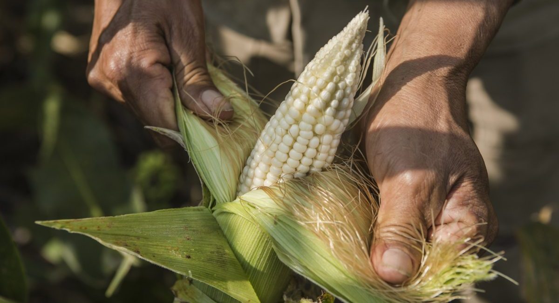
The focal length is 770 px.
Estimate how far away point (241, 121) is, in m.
0.472
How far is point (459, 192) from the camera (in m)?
0.396
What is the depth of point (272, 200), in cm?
40.8
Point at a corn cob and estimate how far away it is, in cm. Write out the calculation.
Position in the image: (309, 114)
Edge pixels: (243, 192), (368, 13)
Size in pixels = √((368 - 243)² + (192 - 13)²) = 218 px
True size ≈ 11.5 cm
Distance from the camera = focal length · true size / size in pixels = 770 · 11.5 / 218 = 40.6 cm
